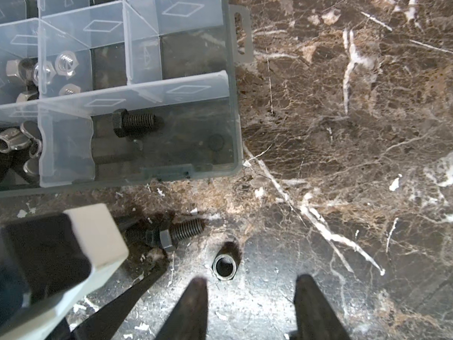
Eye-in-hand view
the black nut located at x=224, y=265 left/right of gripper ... left
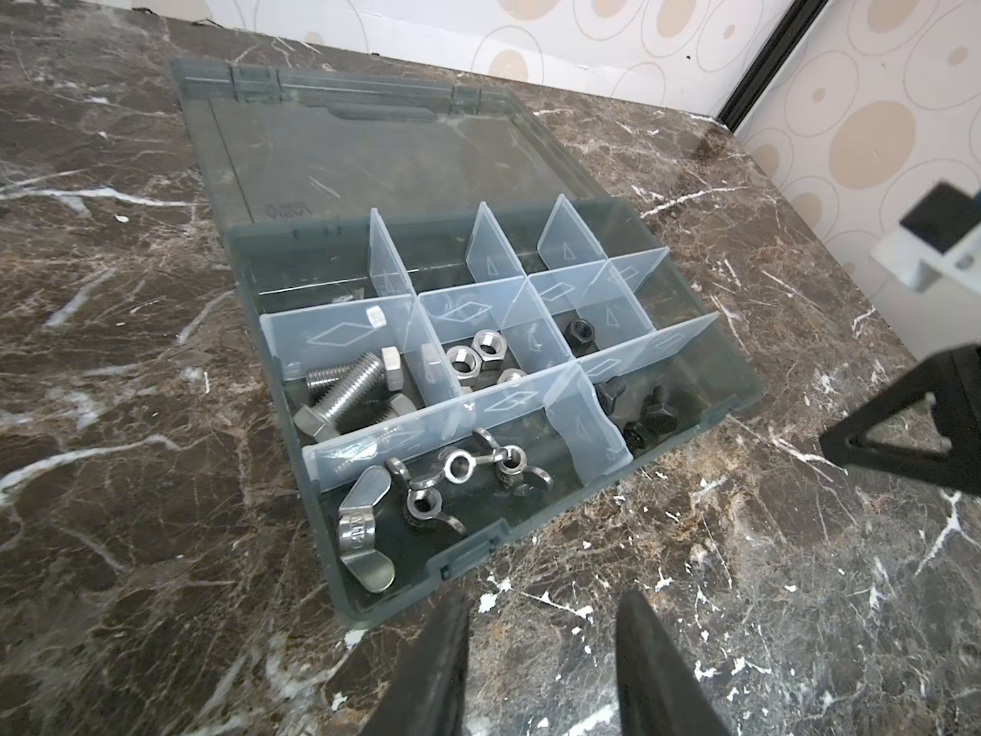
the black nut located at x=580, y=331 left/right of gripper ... right
